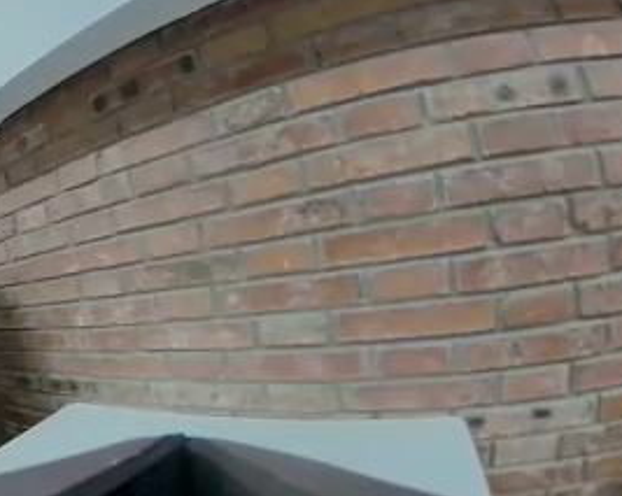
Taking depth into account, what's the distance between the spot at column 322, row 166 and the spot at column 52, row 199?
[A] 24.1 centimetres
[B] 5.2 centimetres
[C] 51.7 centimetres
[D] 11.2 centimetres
C
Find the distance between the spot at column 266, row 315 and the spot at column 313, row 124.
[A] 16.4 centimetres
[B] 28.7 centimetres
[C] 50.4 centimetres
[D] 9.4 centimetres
B
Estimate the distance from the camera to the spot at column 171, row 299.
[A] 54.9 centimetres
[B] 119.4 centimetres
A
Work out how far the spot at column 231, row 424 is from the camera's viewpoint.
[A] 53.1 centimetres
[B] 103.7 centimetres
A
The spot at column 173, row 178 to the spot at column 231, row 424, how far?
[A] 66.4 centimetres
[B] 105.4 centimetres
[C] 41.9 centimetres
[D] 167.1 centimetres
C
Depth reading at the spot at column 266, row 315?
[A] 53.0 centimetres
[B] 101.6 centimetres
A
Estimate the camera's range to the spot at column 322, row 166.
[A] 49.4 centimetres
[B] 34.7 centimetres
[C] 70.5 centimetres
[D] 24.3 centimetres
A
